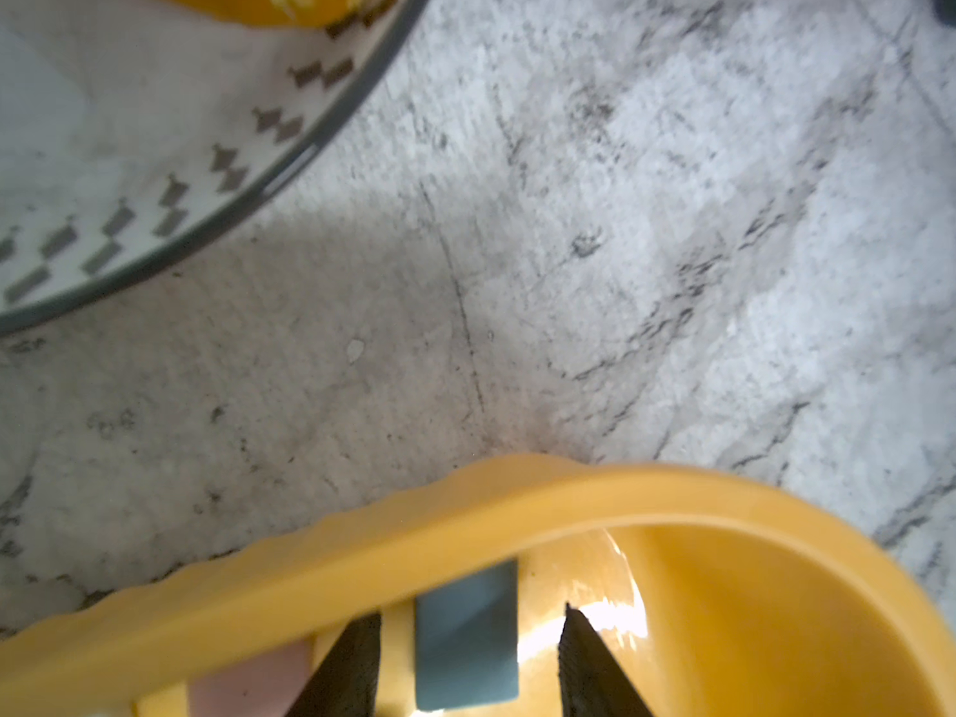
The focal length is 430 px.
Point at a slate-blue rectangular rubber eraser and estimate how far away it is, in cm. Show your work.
Pixel: (468, 612)
Opposite edges: (415, 635), (516, 635)
Size in pixels = 516 - 415 = 101 px
Physical size ≈ 2.3 cm
Depth = focal length · physical size / size in pixels = 430 · 2.3 / 101 = 9.8 cm
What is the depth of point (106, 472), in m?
0.10
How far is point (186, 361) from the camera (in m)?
0.10
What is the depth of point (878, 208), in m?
0.11
